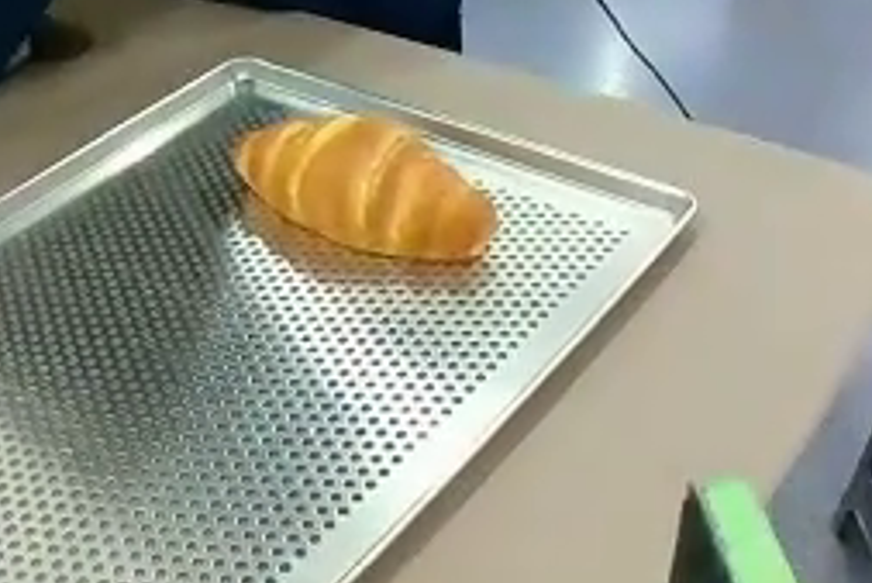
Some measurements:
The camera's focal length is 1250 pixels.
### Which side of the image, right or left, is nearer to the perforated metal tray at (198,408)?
Left.

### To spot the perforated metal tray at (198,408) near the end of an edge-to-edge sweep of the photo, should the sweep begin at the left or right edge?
Right.

